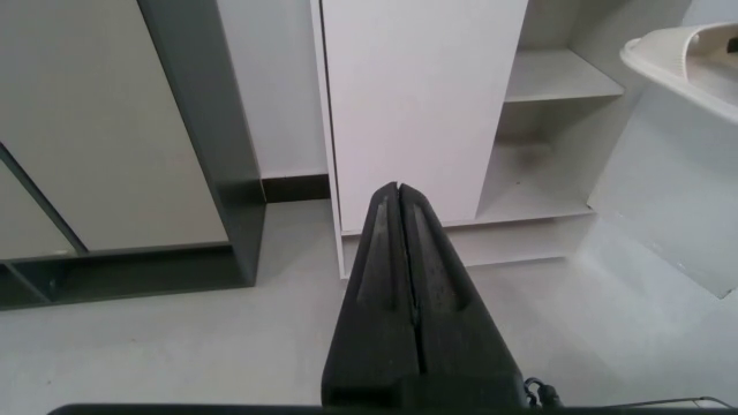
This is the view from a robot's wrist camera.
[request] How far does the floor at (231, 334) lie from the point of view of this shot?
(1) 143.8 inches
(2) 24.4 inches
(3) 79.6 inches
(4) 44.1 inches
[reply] 2
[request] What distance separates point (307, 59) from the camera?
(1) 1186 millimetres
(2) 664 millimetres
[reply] 2
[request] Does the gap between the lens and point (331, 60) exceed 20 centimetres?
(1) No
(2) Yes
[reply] 2
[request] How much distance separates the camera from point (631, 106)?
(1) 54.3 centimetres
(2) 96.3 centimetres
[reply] 1
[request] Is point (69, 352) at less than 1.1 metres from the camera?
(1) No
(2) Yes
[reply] 2
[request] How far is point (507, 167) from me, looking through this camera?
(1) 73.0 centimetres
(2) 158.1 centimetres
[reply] 1
